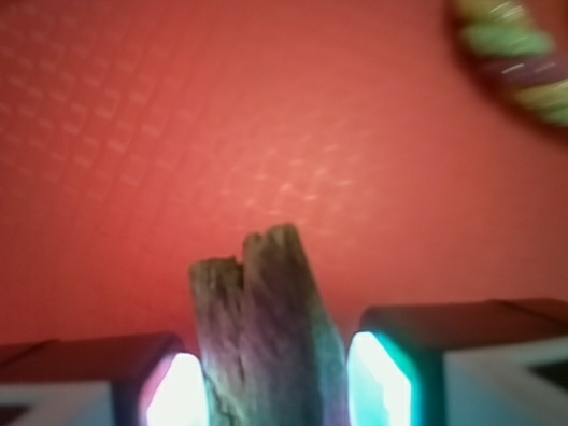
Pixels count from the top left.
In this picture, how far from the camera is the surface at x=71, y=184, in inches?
I'd say 3.9 in.
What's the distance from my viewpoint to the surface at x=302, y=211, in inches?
Depth: 4.1 in.
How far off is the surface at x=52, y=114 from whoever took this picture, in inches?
Roughly 3.9 in.
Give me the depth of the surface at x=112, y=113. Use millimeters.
The camera is 101 mm from the surface at x=112, y=113.
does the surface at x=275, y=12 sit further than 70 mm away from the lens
yes
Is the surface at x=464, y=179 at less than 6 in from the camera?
yes
